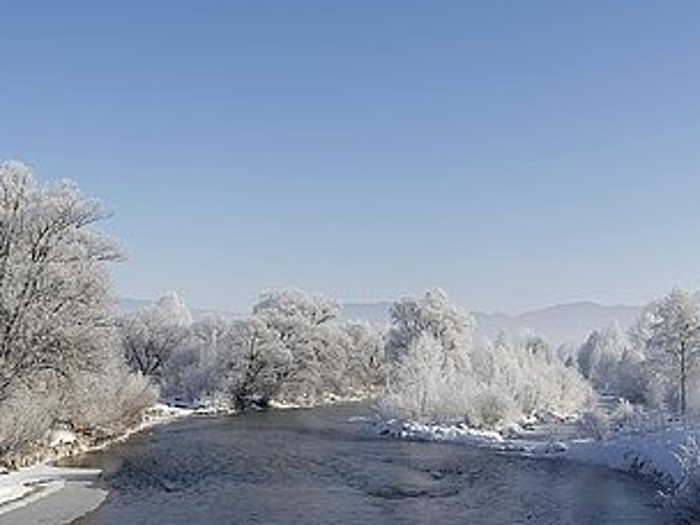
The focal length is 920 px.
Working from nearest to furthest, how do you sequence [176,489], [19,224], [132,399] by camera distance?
[176,489] < [19,224] < [132,399]

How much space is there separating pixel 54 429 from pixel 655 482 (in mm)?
32570

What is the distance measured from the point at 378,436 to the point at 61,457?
85.9ft

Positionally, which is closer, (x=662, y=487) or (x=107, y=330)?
(x=662, y=487)

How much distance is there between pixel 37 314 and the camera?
4961cm

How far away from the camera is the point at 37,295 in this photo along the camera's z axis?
49.7 m

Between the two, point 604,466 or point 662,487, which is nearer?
point 662,487

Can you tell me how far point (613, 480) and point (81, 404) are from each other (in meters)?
31.7

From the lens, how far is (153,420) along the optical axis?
80910 millimetres

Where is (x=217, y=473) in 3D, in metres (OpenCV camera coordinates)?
(-6.27, 10.07, 44.68)

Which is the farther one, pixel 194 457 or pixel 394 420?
pixel 394 420

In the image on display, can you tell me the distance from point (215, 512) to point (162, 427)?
43.1 meters

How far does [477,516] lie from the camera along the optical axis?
33249mm

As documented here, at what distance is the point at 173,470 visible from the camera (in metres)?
45.5

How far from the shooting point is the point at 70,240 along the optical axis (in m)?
51.1

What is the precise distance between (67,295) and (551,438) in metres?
35.3

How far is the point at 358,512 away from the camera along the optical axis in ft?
111

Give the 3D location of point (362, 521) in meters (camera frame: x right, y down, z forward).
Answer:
(0.46, 8.95, 31.90)

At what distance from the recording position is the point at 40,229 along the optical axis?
163ft

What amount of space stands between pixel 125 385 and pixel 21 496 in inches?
1287

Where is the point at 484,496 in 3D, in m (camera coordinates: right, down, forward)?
(5.71, 9.88, 38.63)

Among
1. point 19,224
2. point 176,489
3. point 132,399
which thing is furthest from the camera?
point 132,399

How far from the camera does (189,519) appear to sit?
3209 cm
